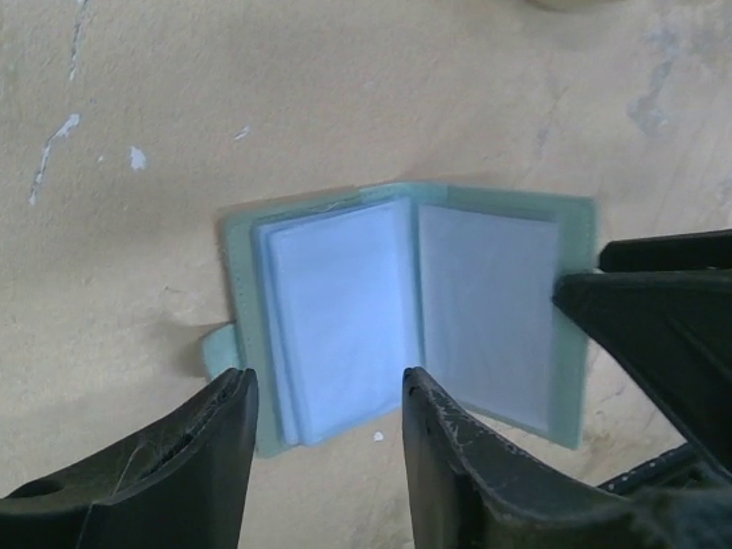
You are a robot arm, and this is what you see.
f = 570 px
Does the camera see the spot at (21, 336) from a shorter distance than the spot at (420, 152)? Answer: Yep
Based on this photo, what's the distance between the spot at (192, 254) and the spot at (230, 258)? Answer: 1.4cm
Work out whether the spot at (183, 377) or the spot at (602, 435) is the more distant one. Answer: The spot at (602, 435)
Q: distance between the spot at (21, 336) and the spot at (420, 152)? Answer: 16.4cm
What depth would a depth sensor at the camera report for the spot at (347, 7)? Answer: 20.9cm
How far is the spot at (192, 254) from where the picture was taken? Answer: 20.1cm
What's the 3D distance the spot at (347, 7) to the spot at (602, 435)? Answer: 31.2cm
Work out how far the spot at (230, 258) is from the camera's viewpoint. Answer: 20.9cm
